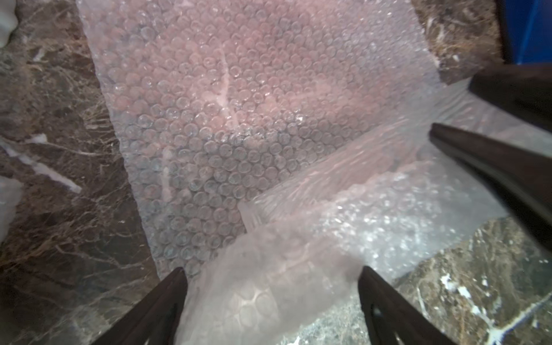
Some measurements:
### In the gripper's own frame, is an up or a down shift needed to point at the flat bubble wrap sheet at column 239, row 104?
up

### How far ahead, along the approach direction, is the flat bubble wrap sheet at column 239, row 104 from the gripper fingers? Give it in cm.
10.0 centimetres

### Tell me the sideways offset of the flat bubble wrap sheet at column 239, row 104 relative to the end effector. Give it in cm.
left 2.6 centimetres

